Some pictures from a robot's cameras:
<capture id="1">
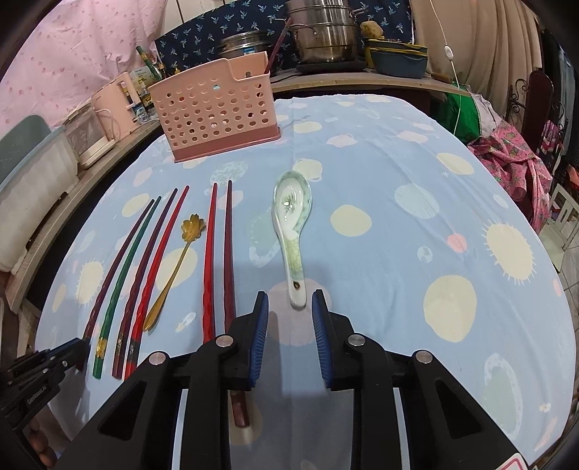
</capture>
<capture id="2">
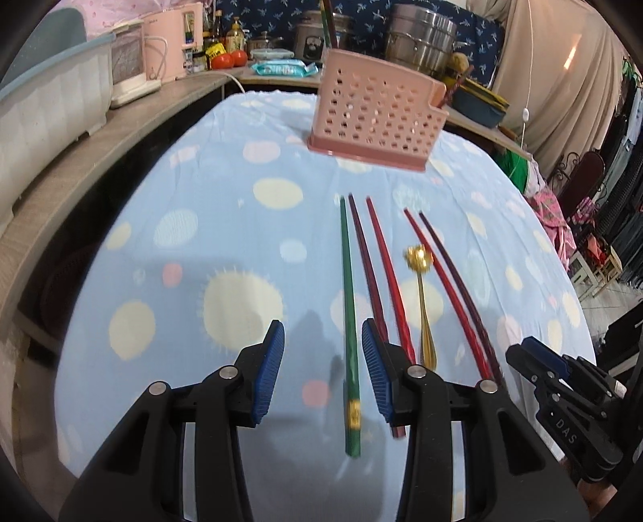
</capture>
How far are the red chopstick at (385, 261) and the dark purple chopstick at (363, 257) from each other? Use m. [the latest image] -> 0.020 meters.
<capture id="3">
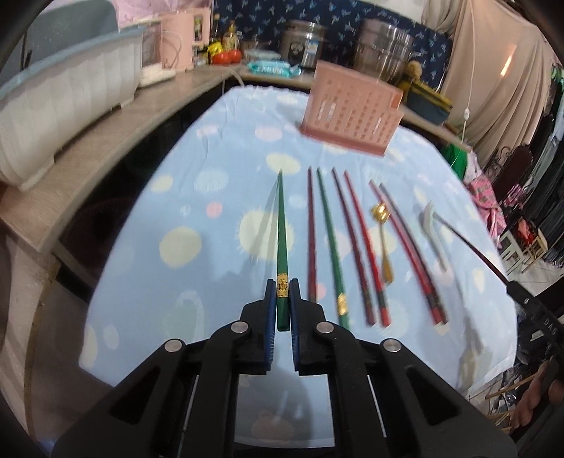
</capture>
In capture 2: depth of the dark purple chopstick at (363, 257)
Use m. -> 0.218 meters.
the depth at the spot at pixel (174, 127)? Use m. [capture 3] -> 0.510 meters.
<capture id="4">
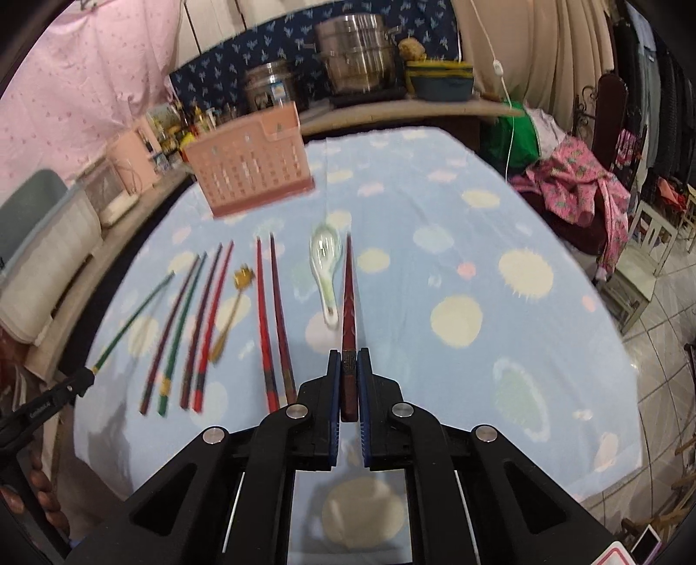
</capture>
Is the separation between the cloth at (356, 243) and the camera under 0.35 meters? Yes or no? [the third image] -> Yes.
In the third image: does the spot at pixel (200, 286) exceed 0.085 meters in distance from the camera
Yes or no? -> Yes.
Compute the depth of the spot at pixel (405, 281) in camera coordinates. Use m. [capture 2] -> 0.209 meters.
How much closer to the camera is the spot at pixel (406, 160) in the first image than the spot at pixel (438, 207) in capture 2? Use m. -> 0.062 meters.
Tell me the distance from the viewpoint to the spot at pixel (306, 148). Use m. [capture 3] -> 0.352 meters.
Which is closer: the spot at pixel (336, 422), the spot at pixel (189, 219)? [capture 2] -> The spot at pixel (336, 422).
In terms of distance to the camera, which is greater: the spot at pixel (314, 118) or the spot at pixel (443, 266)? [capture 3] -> The spot at pixel (314, 118).
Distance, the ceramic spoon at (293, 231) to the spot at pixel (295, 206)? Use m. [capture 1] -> 0.028 meters.
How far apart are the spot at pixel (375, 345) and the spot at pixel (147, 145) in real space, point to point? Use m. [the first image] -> 0.740 meters.
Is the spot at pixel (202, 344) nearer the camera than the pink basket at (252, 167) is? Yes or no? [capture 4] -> Yes.
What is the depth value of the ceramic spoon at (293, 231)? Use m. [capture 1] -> 0.181 meters.
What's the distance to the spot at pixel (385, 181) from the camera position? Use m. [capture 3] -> 0.339 meters.
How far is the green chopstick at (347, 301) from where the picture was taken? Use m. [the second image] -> 0.189 meters.
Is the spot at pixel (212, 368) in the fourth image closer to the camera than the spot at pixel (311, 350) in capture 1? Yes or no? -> No.
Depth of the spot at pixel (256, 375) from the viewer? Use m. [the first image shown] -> 0.071 meters.
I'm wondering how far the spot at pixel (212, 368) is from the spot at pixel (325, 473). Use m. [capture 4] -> 0.143 meters.
